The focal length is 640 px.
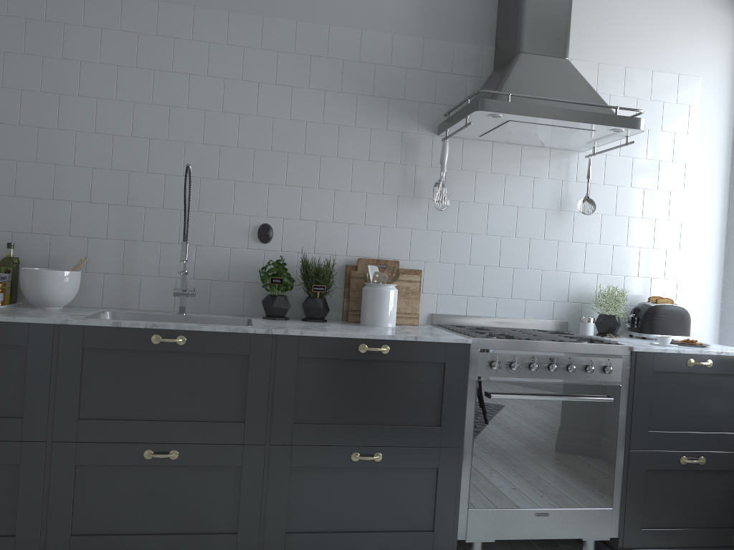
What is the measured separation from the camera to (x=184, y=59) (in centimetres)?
310

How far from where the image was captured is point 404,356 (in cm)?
270

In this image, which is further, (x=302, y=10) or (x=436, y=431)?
(x=302, y=10)

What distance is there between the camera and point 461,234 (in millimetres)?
3388

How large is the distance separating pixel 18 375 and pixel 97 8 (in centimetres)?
176

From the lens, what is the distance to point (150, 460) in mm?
2517

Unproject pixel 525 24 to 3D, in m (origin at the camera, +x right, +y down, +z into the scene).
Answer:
(0.77, -1.22, 3.10)

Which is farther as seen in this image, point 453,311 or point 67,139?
point 453,311

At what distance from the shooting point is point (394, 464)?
270 centimetres

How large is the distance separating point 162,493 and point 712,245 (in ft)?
10.5

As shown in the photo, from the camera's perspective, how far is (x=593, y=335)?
342cm

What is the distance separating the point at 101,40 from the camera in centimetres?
303

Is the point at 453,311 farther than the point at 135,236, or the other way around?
the point at 453,311

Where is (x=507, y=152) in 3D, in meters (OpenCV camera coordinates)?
(0.76, -0.66, 3.43)

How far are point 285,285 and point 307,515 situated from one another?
1063 mm

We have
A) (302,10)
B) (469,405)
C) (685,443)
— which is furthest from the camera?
(302,10)

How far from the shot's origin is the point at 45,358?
2.44 meters

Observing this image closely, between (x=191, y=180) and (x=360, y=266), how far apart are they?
925 mm

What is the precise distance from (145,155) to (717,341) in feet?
10.9

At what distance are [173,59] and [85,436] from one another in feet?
5.89

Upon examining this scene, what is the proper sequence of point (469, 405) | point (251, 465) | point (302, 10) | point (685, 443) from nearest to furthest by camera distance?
1. point (251, 465)
2. point (469, 405)
3. point (685, 443)
4. point (302, 10)

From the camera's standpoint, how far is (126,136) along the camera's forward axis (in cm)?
306

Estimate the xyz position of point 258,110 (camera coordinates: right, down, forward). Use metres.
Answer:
(-0.54, -0.82, 3.18)
